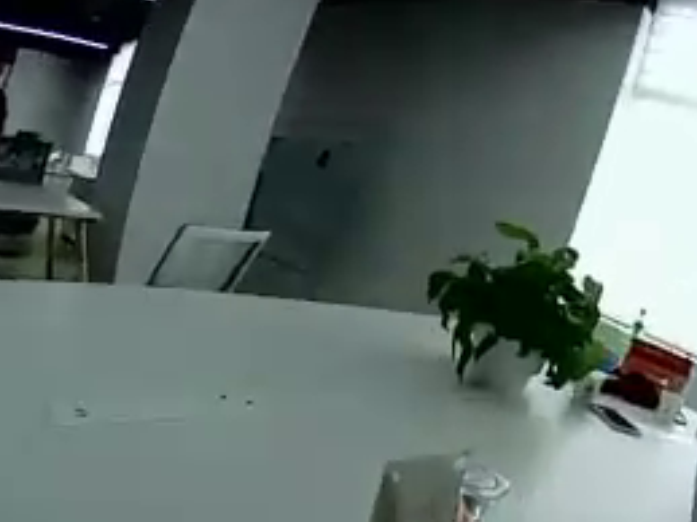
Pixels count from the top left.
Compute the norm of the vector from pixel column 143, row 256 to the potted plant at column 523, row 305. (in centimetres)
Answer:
231
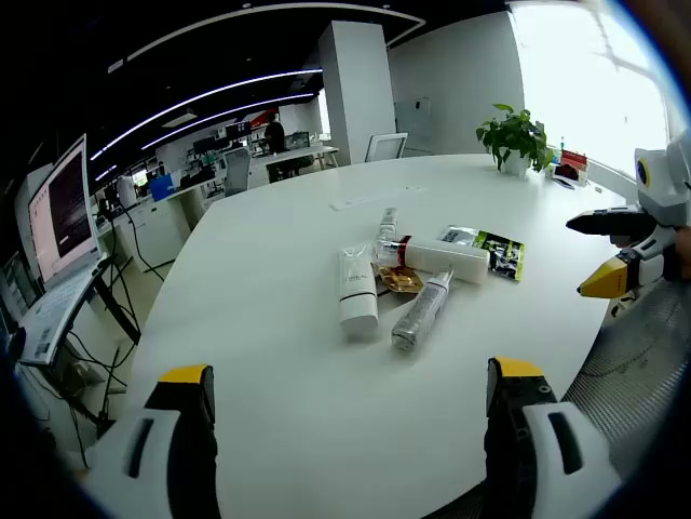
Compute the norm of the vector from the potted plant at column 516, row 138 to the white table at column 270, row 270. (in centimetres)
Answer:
103
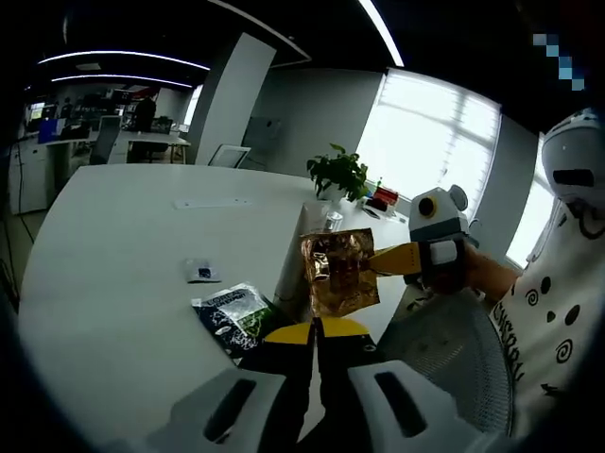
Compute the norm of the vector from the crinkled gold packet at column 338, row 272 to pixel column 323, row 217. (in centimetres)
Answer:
12
